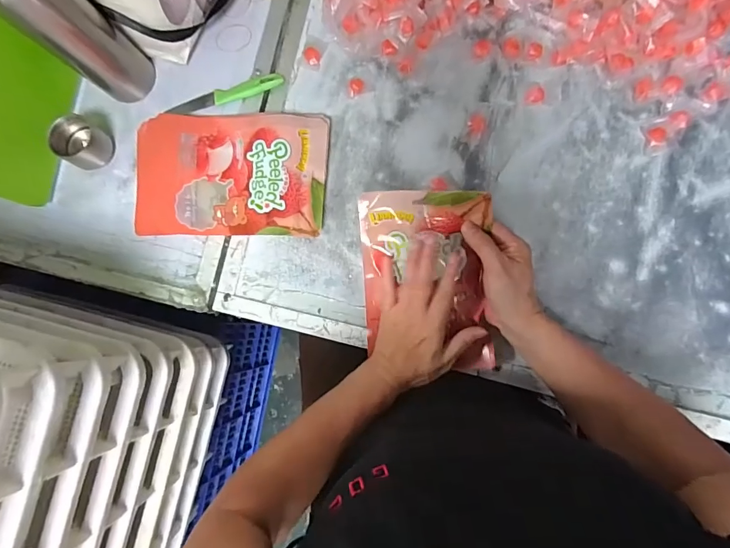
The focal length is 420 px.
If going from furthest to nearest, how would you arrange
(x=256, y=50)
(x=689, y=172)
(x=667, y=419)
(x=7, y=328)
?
1. (x=256, y=50)
2. (x=689, y=172)
3. (x=7, y=328)
4. (x=667, y=419)

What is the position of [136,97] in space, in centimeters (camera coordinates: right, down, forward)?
(-33.1, -25.6, 60.3)

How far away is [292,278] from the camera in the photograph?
556 millimetres

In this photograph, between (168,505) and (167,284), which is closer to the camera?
(167,284)

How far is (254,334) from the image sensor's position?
103.3 centimetres

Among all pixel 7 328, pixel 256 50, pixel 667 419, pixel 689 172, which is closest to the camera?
pixel 667 419

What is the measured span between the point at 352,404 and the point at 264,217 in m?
0.258

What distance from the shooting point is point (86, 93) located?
60.5 centimetres

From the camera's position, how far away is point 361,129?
56.5 cm

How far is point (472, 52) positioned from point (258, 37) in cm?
30.4

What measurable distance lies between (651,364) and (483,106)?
37.4cm

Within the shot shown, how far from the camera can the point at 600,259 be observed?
0.507 metres

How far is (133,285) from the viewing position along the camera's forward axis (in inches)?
22.76

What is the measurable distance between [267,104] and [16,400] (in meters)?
0.446

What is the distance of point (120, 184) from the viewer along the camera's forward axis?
1.942 feet

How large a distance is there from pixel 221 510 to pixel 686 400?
516mm

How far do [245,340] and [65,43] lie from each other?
2.162ft

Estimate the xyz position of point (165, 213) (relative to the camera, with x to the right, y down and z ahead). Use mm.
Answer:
(-273, -83, 570)

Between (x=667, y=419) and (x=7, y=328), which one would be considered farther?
(x=7, y=328)

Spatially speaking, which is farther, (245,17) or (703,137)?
(245,17)

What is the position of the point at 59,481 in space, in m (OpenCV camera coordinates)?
(-0.309, 0.210, 0.421)

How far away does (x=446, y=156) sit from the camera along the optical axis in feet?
1.792

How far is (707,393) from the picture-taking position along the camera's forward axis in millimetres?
478
